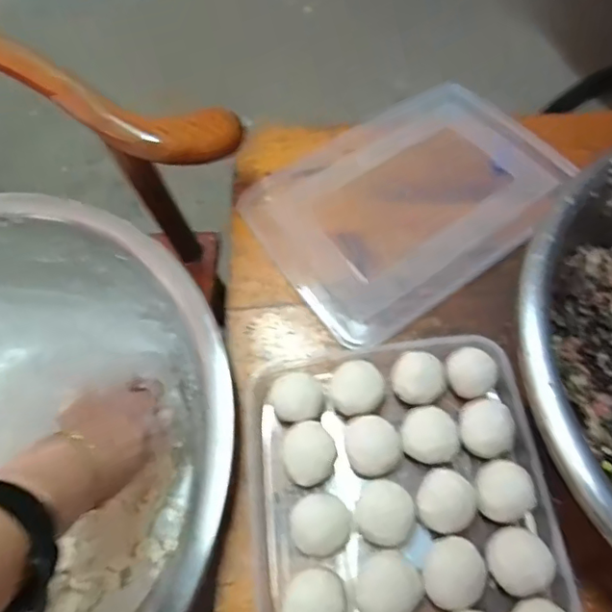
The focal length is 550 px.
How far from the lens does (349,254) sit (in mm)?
536

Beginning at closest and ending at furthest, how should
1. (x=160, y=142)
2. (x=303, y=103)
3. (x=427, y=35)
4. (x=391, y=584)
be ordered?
(x=391, y=584) → (x=160, y=142) → (x=427, y=35) → (x=303, y=103)

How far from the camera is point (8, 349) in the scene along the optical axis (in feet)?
1.219

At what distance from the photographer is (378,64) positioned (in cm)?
169.4

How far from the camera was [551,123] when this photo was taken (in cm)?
65.1

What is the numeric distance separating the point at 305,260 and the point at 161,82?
1518 mm

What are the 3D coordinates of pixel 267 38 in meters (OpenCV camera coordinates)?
(-0.120, -0.852, 1.714)

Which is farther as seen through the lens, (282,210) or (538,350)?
(282,210)

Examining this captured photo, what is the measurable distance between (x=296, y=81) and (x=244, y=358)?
1484 millimetres

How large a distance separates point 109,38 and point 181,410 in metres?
1.560

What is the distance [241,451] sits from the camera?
0.454 metres

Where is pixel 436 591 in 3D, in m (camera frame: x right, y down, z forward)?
(0.092, 0.199, 0.392)

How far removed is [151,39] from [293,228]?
4.921 ft

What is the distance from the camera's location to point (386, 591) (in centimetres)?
38.3

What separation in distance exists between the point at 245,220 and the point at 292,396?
0.197m

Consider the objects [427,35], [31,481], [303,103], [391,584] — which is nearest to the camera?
[31,481]

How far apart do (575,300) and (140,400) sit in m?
0.375

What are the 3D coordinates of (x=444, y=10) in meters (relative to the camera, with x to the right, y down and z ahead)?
(0.395, -0.847, 1.502)

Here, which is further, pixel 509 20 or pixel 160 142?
pixel 509 20

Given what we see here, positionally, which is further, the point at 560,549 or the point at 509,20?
the point at 509,20

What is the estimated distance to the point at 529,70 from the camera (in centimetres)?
138.3

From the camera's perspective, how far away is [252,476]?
0.449 meters

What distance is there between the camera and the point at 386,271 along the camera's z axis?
20.65 inches
